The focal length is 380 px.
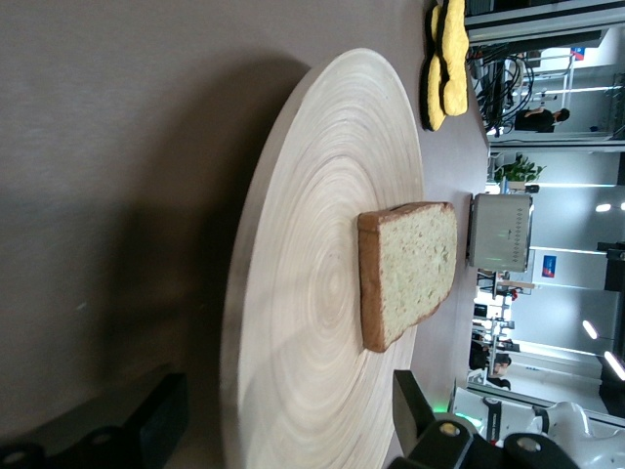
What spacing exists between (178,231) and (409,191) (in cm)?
24.1

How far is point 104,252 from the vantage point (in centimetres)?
12.6

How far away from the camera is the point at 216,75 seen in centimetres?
16.4

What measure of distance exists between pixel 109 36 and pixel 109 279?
3.11 inches

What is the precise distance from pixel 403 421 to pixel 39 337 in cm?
11.7

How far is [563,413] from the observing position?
112.4cm

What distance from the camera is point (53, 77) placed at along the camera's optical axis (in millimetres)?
106

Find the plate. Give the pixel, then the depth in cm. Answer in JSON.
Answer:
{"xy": [312, 194], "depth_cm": 21.6}

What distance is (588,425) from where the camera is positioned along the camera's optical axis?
1.091 m

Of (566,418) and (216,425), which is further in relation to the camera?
(566,418)

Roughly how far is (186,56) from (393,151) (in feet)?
0.639

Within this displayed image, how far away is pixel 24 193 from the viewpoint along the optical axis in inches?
4.01

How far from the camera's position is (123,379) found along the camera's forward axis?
0.136m

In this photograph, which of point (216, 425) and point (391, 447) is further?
point (391, 447)

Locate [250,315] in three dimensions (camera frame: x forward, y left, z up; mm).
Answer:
(136, 23, -27)

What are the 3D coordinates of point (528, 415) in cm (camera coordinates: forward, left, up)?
(112.9, -64.2, -53.2)

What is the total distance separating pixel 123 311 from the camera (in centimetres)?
13.4

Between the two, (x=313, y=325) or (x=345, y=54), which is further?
(x=313, y=325)
